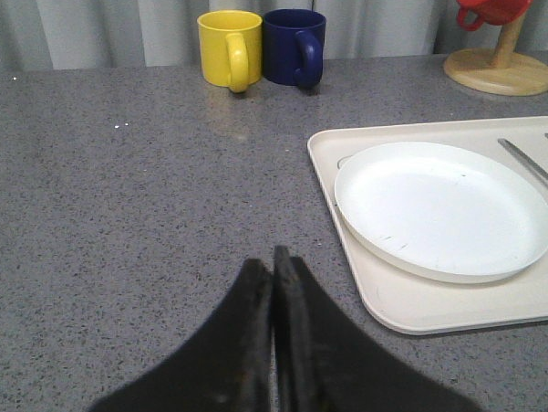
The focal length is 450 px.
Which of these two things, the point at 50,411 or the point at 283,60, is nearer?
the point at 50,411

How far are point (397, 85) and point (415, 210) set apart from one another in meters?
0.28

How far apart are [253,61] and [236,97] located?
0.06 meters

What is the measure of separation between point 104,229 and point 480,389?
1.020ft

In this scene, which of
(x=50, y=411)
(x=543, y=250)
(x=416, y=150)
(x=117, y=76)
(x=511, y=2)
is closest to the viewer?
(x=50, y=411)

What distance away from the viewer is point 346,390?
64 mm

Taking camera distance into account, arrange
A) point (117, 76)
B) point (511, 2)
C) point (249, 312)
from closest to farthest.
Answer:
point (249, 312), point (511, 2), point (117, 76)

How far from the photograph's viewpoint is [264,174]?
0.46 metres

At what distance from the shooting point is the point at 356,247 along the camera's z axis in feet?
1.24

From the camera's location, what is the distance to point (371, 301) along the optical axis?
33.5cm

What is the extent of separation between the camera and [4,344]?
30.7 centimetres

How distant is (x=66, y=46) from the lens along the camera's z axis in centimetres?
64.4

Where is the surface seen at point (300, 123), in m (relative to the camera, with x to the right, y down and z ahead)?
(0.032, -0.100, 0.541)

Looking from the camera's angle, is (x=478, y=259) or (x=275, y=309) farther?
(x=478, y=259)

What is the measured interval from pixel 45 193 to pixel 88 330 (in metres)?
0.18

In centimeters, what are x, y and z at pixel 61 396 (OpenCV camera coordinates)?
(-13.0, 11.6, 28.0)

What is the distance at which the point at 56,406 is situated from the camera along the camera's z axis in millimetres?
275

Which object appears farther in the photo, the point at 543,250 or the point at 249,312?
the point at 543,250

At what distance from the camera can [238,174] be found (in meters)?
0.46

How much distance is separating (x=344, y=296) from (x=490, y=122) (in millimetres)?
318

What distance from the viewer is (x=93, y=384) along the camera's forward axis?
0.29m

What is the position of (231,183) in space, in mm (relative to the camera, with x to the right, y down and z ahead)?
(-43, -23, 446)

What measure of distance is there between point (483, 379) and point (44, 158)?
450 millimetres
